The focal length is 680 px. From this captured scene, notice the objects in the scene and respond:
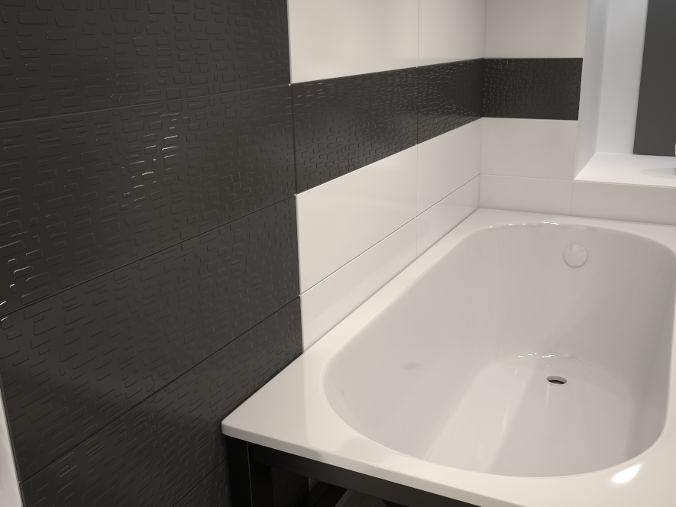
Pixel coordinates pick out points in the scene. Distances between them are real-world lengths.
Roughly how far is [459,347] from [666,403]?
1.30 m

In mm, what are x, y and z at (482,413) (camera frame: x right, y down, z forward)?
(588, 651, 2749)

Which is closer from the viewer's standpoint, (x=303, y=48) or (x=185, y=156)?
(x=185, y=156)

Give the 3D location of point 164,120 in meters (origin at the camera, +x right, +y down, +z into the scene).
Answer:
(-0.33, -0.25, 1.29)

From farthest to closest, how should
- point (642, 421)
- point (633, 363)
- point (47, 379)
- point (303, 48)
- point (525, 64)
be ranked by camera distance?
1. point (525, 64)
2. point (633, 363)
3. point (642, 421)
4. point (303, 48)
5. point (47, 379)

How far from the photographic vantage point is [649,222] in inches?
121

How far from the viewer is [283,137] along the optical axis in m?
1.68

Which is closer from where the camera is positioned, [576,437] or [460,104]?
[576,437]

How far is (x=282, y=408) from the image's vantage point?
1.62 m

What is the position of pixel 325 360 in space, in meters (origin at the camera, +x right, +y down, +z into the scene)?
(-0.03, 0.29, 1.85)

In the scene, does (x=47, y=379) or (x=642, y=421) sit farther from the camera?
(x=642, y=421)

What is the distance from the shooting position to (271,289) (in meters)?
1.71

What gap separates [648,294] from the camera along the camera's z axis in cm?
283

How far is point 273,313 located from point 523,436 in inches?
52.4

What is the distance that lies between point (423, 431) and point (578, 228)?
124 cm

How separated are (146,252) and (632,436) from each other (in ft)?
6.64

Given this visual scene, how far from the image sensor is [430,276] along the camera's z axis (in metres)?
2.55

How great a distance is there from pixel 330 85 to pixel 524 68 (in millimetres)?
1595

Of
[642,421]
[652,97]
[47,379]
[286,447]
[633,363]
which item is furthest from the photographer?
[652,97]

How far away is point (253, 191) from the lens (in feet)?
5.20

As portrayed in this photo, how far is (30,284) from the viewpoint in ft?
3.50

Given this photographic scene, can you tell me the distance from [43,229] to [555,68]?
2.59 m

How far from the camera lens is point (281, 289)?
5.76ft
